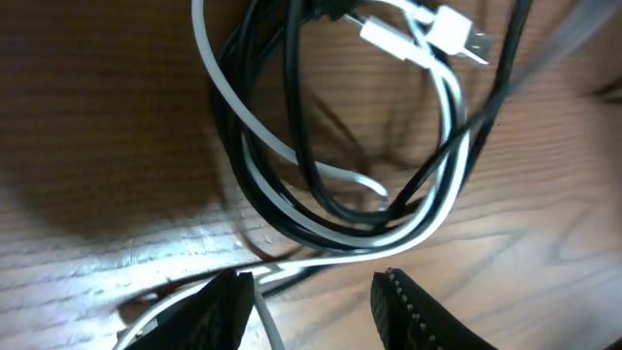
**How far must you still advance to be level with the white plug seen at [452, 30]? Measure in centimeters.**
about 6.8 cm

**Check whether the coil seen at [351, 146] sits less than 3 cm away from the jaw tips.**
no

**gripper has to go left to reach the white plug seen at [452, 30]?**
no

